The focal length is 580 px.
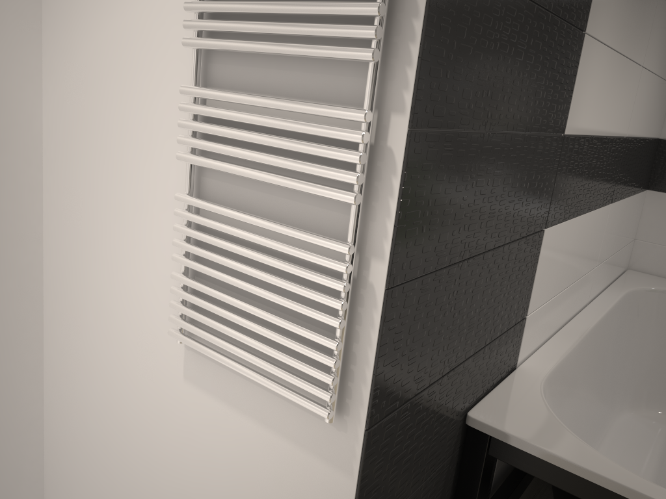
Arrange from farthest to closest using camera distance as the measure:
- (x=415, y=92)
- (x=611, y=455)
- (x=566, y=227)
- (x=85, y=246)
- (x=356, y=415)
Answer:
(x=611, y=455)
(x=566, y=227)
(x=85, y=246)
(x=356, y=415)
(x=415, y=92)

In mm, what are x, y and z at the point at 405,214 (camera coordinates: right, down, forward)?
(126, -29, 1000)

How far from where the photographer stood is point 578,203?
1.97m

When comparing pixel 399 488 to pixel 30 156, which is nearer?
pixel 399 488

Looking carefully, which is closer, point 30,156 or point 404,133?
point 404,133

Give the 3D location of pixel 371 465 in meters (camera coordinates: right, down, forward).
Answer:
(0.08, 0.46, 1.13)

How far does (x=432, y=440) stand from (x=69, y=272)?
1105 millimetres

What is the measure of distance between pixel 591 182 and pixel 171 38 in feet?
4.99

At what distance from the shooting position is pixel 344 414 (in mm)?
1104

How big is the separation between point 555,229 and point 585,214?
1.21ft

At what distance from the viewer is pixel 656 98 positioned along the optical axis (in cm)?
271

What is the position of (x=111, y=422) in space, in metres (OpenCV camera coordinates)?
(-0.62, 0.54, 1.62)

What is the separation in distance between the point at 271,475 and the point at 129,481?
1.92 feet

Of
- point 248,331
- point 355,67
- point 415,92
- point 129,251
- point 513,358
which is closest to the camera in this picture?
point 415,92

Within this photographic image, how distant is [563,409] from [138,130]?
167 cm

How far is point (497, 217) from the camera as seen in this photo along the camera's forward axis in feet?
4.50

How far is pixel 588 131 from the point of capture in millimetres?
1861

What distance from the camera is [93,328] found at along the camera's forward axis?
1619mm

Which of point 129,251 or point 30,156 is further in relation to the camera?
point 30,156

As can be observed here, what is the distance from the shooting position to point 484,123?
118 centimetres

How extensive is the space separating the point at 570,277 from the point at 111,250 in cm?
159

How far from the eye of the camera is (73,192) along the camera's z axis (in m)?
1.60

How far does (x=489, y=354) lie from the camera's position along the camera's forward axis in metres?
1.57
